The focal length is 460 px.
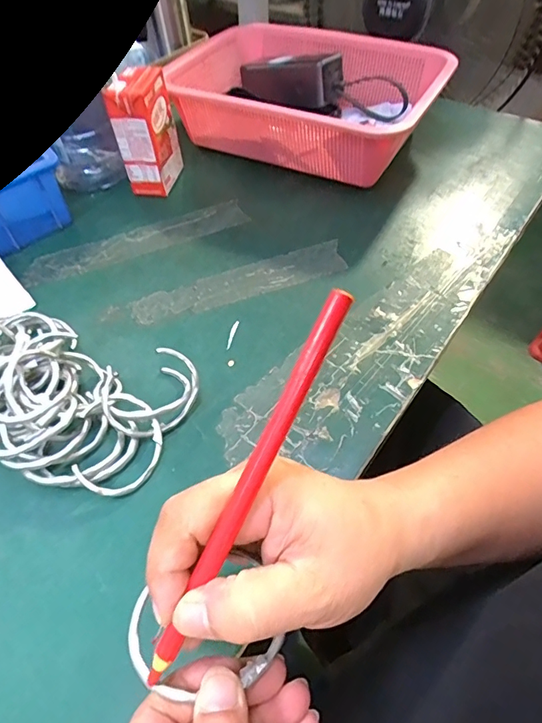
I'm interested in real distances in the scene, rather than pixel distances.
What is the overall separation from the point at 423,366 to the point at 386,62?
0.401 m

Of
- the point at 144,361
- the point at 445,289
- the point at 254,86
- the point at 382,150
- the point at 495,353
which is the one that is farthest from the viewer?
the point at 495,353

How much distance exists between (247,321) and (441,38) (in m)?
0.516

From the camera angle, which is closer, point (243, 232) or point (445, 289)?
point (445, 289)

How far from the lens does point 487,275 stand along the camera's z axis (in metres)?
0.416

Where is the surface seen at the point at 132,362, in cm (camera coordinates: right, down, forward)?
(-11.1, 0.1, 36.7)

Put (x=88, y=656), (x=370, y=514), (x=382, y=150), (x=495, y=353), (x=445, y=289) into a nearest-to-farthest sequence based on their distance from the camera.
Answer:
1. (x=370, y=514)
2. (x=88, y=656)
3. (x=445, y=289)
4. (x=382, y=150)
5. (x=495, y=353)

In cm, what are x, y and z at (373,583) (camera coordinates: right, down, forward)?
(4.1, 8.8, 18.1)

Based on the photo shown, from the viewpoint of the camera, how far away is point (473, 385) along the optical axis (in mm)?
1219

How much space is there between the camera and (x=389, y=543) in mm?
188

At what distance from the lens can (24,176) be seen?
1.396 feet

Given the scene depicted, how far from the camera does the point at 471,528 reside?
216 millimetres

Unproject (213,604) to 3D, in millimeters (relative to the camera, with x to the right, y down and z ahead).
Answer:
(-21, 87, 163)

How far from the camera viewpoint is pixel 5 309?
39.4 centimetres

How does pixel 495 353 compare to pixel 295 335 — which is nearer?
pixel 295 335

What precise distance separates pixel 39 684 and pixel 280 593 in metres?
0.169

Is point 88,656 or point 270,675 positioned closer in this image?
point 270,675

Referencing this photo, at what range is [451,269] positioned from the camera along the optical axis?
42.1 cm

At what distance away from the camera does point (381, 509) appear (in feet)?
0.647

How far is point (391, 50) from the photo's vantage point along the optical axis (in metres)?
0.534

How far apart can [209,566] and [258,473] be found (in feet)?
0.134

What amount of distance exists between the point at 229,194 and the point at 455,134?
11.54 inches

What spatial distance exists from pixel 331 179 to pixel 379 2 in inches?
12.25
